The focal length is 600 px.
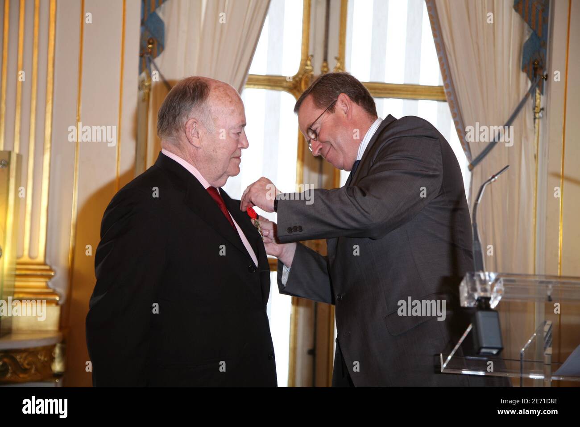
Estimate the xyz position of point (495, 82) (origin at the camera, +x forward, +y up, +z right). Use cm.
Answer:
(461, 100, 157)

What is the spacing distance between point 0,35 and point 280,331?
2911 mm

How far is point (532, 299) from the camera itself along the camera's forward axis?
5.08ft

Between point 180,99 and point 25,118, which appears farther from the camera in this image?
point 25,118

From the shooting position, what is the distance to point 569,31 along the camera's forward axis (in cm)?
458

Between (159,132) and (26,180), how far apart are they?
2120mm

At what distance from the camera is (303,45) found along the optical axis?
4707 millimetres

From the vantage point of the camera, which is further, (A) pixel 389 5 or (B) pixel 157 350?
(A) pixel 389 5

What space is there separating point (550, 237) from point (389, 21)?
209 cm

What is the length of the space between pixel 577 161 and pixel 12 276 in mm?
4087

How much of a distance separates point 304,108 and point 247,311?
107 cm

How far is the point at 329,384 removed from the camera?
456 centimetres

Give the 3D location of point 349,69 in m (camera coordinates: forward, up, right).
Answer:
(4.74, 1.13, 0.46)

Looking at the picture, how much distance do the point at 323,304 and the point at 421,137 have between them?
2.42m

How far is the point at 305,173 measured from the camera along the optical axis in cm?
468

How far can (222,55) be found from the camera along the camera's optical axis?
4.42 m

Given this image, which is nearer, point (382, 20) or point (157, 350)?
point (157, 350)

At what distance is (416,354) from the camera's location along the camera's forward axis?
2248 millimetres

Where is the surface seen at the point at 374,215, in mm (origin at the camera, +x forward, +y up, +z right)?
(2178, -9, 305)

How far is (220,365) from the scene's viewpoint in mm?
2148

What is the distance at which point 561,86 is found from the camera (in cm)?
455
